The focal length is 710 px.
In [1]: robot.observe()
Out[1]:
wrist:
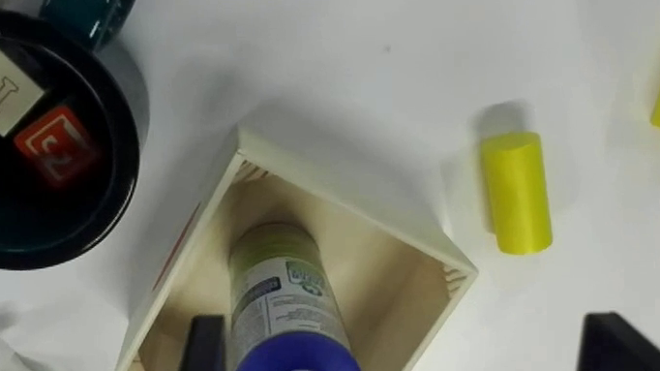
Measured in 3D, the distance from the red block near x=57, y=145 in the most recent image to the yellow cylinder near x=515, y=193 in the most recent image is 23 cm.
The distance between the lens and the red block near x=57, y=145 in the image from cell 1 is 32 cm.
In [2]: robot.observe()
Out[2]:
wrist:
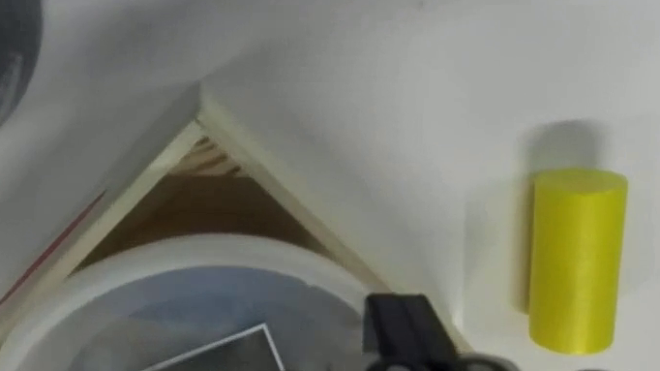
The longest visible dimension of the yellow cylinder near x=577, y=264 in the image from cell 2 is 7 cm.
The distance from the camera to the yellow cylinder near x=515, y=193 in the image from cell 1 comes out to 37 cm.
